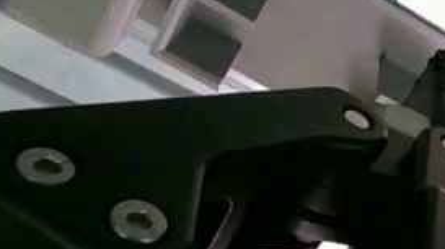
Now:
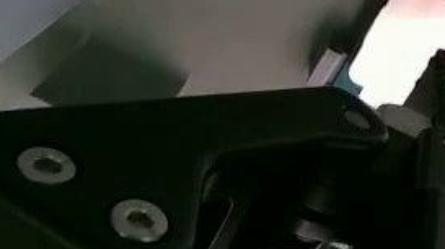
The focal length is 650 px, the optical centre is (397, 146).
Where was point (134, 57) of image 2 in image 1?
out of view
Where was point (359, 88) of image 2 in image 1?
out of view
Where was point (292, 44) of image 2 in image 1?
out of view
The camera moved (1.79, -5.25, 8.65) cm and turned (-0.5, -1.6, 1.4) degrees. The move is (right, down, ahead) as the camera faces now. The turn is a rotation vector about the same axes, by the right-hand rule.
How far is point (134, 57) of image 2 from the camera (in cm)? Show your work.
In image 1: out of view, so can't triangulate
Depth by eye ~ 20.9 cm
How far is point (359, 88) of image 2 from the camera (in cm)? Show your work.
In image 1: out of view, so can't triangulate
Depth by eye ~ 20.1 cm
